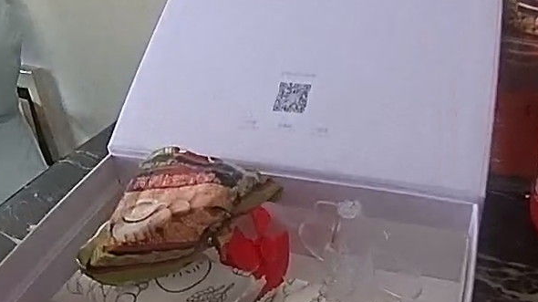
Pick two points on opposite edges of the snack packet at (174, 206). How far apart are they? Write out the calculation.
Physical size ≈ 8.4 cm
Edges: (92, 276), (227, 163)
Apparent size = sqrt((227 - 92)^2 + (276 - 163)^2) = 176 px
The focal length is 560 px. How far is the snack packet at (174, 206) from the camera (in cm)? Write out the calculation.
Depth = focal length * physical size / apparent size = 560 * 8.4 / 176 = 26.7 cm
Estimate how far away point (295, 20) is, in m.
0.335
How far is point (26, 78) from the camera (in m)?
0.946
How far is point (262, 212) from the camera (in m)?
0.313
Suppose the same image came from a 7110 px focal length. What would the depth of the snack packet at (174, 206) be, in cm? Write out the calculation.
Depth = focal length * physical size / apparent size = 7110 * 8.4 / 176 = 339.3 cm
